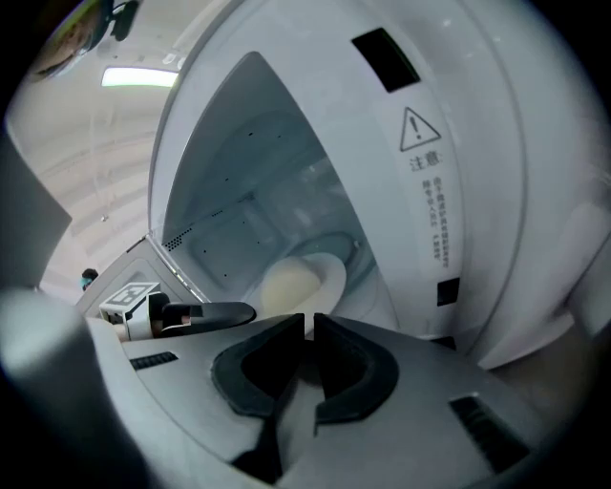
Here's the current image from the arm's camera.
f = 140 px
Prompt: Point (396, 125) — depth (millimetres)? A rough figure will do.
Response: 31 mm

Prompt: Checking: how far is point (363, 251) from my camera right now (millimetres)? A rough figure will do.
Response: 185 mm

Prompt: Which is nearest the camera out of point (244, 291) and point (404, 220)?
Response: point (404, 220)

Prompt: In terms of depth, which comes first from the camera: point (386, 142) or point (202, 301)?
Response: point (386, 142)

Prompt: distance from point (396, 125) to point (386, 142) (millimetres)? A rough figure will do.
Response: 6 mm

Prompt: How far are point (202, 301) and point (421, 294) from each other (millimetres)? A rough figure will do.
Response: 300 mm

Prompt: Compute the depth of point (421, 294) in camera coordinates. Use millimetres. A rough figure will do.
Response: 60 mm

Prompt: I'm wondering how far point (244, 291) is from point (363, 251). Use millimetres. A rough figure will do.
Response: 244 mm

